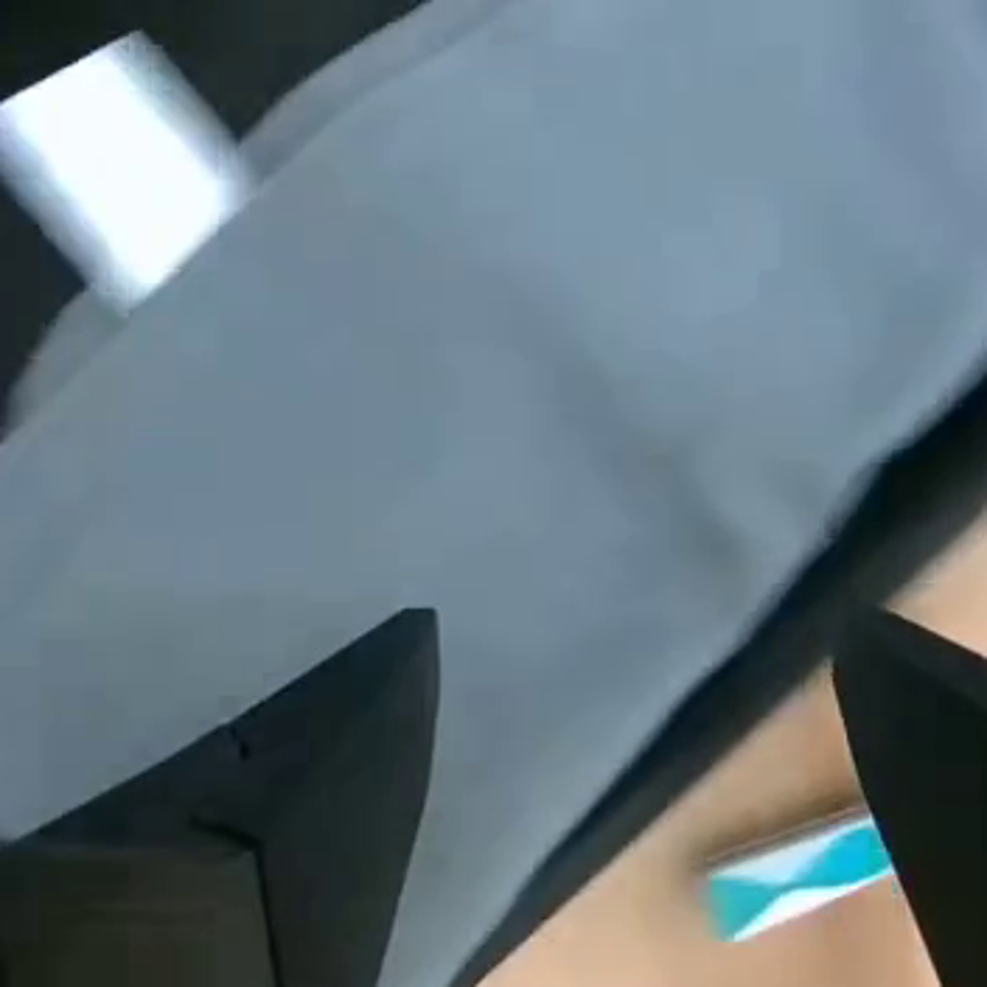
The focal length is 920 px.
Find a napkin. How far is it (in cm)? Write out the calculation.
Position in the image: (607, 365)
Edges: (281, 152), (780, 591)
Size in the image = √((780 − 281)² + (591 − 152)²) = 665 px
Real size ≈ 13.4 cm
Depth = focal length × real size ÷ size in the image = 920 × 13.4 ÷ 665 = 18.5 cm
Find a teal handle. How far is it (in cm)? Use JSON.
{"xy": [831, 870], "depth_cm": 17.9}
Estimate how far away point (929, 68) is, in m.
0.191
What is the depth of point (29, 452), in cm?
17.4
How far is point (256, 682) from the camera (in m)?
0.175
